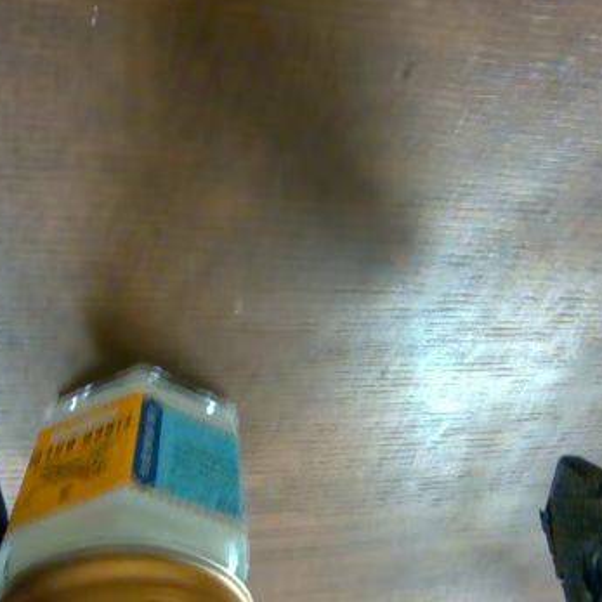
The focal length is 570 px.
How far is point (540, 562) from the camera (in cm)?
16.7
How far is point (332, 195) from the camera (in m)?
0.10
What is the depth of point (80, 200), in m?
0.10
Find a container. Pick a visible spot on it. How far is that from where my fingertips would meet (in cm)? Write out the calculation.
Where the fingertips would meet: at (276, 490), depth ≈ 9.5 cm
Container: at (127, 523), depth ≈ 8.6 cm
Ahead = object depth - fingertip depth = 8.6 - 9.5 = -0.9 cm
Right of the fingertips ≈ -2.3 cm
Down from the fingertips ≈ 0.2 cm
Total distance = sqrt(ahead^2 + right^2 + down^2) = sqrt((-0.9)^2 + (-2.3)^2 + 0.2^2) = 2.5 cm
